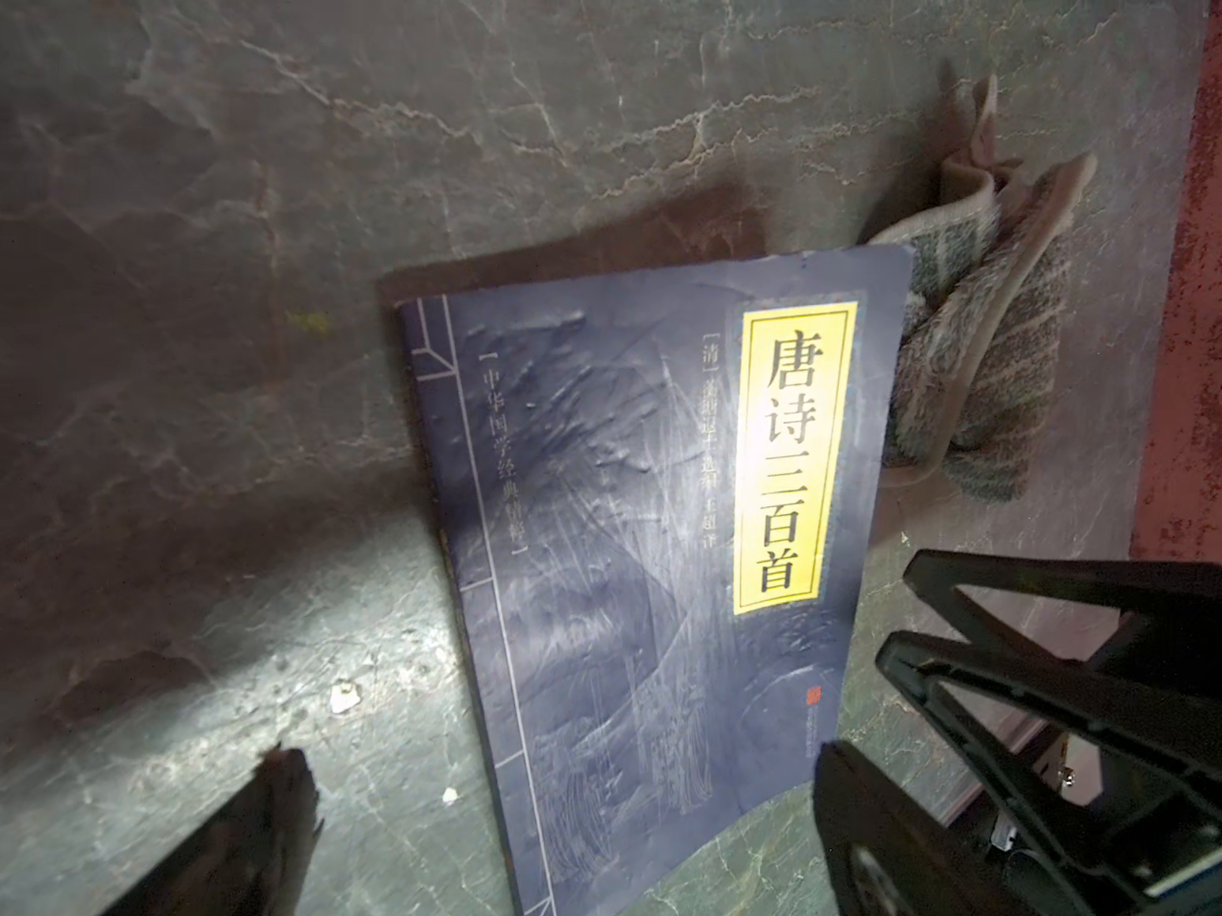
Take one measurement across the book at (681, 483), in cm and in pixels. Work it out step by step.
Real size ≈ 18.3 cm
Endpoints: (653, 270), (727, 826)
Size in pixels = √((727 - 653)² + (826 - 270)²) = 561 px
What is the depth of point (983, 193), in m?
0.194
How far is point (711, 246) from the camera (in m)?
0.172
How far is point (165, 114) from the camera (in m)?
0.098
